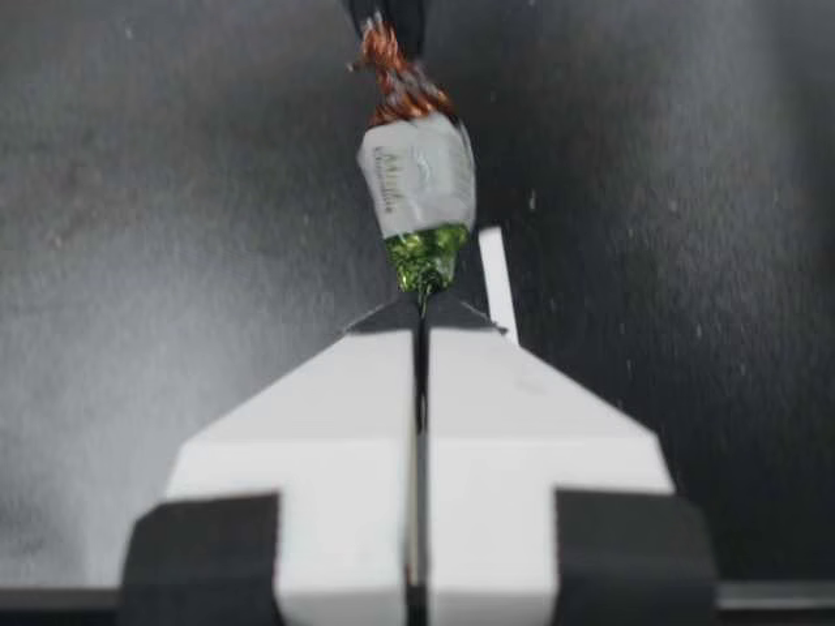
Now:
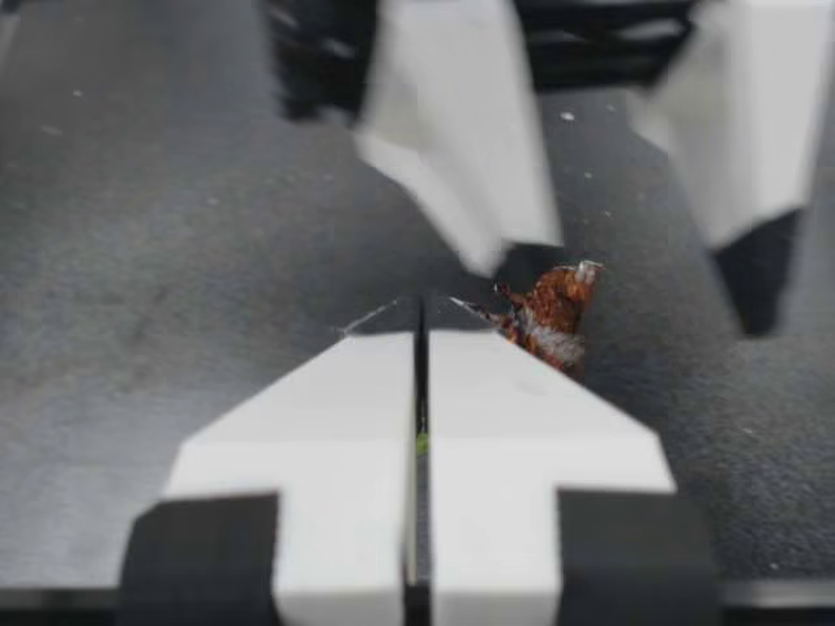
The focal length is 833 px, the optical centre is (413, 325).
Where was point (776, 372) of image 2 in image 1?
[709, 148]
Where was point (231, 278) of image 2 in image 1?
[157, 112]
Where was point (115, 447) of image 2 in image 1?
[63, 292]
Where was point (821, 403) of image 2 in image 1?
[753, 175]
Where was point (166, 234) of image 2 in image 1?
[85, 73]
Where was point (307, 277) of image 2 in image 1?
[233, 102]
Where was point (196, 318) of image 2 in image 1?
[126, 157]
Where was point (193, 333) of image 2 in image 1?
[125, 172]
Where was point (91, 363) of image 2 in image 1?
[28, 212]
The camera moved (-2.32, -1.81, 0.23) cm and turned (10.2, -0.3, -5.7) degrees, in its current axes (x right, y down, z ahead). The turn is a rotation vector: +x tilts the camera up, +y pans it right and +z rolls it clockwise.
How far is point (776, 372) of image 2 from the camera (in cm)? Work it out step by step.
Same point in image 1: (709, 148)
Lens distortion: small
Corrected for the turn = (709, 148) rotated by (-10.2, 0.3, 5.7) degrees = (717, 328)
Parallax in x = 717 - 776 = -59 px
Pixels from centre = 717 - 413 = 304 px
Depth = (focal length * move right - pixels from centre * move ahead) / parallax = (833 * (-2.32) - 304 * 0.23) / (-59) = (-1932.56 - 69.92) / (-59) = -2002.48 / (-59) = 33.9 cm
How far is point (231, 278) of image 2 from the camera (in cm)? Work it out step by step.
Same point in image 1: (157, 112)
Lens distortion: small
Corrected for the turn = (157, 112) rotated by (-10.2, 0.3, 5.7) degrees = (184, 242)
Parallax in x = 184 - 231 = -47 px
Pixels from centre = 184 - 413 = -229 px
Depth = (focal length * move right - pixels from centre * move ahead) / parallax = (833 * (-2.32) - (-229) * 0.23) / (-47) = (-1932.56 - (-52.67)) / (-47) = -1879.89 / (-47) = 40.0 cm
